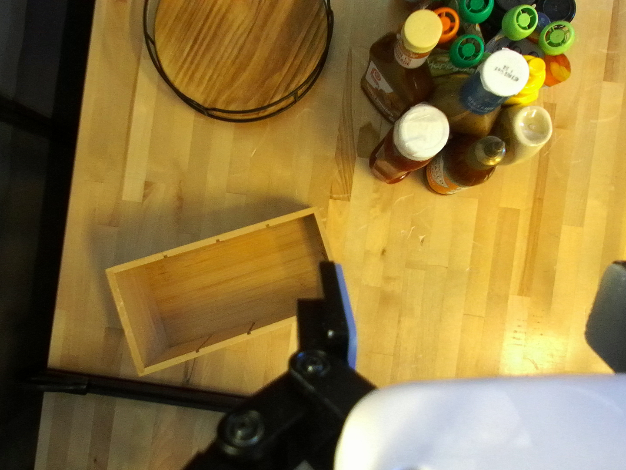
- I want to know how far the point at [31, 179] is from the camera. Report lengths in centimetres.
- Around 74.9 centimeters
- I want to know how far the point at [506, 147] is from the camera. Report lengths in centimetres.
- Around 51.8 centimeters
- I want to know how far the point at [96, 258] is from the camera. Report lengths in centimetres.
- Around 60.9 centimeters
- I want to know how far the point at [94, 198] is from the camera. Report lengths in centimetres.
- Around 61.0 centimeters
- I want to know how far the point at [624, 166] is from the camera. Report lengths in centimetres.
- Around 63.5 centimeters
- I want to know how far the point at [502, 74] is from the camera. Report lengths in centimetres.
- Around 41.9 centimeters
